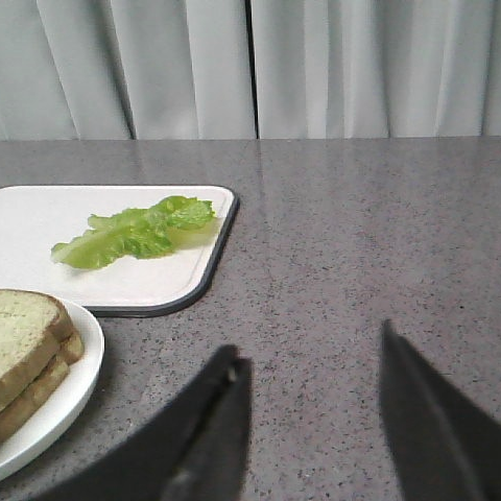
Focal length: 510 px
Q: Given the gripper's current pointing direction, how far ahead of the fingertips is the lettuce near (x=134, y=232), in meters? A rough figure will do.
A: Moving straight along its axis, the tool tip reaches the level of the lettuce near (x=134, y=232) after 0.38 meters.
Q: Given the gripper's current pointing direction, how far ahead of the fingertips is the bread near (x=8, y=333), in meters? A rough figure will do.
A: Moving straight along its axis, the tool tip reaches the level of the bread near (x=8, y=333) after 0.21 meters.
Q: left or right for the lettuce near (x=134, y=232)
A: Relative to my fingers, the lettuce near (x=134, y=232) is on my left.
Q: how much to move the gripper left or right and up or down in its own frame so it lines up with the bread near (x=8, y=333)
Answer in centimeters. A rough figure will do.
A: To line the gripper up with the bread near (x=8, y=333) in its own frame, it should move 20 centimeters to the left and 11 centimeters down.
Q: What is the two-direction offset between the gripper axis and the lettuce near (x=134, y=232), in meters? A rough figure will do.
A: The in-plane displacement from the gripper axis to the lettuce near (x=134, y=232) amounts to 0.17 meters to the left and 0.10 meters down.
